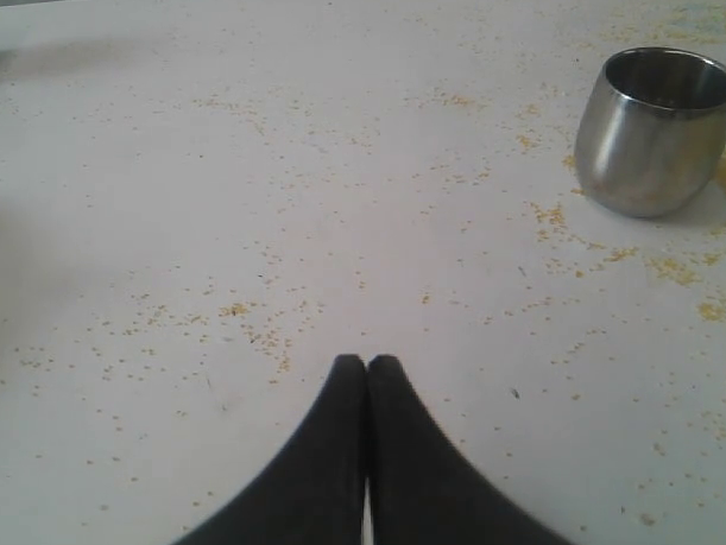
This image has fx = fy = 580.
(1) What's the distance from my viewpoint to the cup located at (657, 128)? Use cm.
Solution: 29.2
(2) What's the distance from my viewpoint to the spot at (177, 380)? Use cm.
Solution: 27.8
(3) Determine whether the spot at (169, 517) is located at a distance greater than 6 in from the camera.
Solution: yes
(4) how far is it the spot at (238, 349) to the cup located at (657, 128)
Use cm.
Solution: 23.5
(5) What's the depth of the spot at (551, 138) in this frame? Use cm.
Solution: 40.2
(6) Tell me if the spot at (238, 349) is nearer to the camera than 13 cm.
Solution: no
